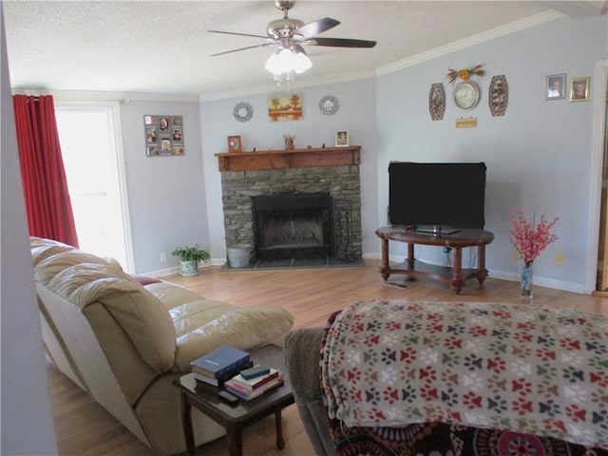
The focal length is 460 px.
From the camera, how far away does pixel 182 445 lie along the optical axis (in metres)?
2.07

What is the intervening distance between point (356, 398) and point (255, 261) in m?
5.13

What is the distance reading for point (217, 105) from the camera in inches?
237

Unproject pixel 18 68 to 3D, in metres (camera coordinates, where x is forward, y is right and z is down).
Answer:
(4.02, -2.50, -1.39)

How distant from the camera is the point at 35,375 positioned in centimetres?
84

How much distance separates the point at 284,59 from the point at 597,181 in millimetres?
2901

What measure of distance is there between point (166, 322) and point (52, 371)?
1.77 metres

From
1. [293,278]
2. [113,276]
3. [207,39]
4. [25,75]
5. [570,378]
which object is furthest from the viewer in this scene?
[293,278]

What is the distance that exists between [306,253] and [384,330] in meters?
5.03

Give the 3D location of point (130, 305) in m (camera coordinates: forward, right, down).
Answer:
(1.78, -0.67, 0.30)

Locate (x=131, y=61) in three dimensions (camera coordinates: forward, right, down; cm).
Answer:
(407, -153, -148)

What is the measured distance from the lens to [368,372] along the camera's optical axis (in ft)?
3.27

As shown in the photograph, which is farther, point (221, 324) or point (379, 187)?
point (379, 187)

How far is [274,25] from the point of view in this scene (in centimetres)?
292

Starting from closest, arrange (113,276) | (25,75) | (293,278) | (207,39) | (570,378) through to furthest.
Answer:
(570,378) → (113,276) → (207,39) → (25,75) → (293,278)

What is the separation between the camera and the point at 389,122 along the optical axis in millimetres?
5660

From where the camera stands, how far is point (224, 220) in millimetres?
6156

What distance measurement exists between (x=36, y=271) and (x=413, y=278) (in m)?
3.75

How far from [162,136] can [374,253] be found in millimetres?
3095

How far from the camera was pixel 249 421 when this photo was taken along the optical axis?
62.7 inches

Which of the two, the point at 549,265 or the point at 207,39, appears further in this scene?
the point at 549,265

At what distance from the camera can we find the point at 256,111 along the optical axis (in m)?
5.96

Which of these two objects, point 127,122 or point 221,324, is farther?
point 127,122
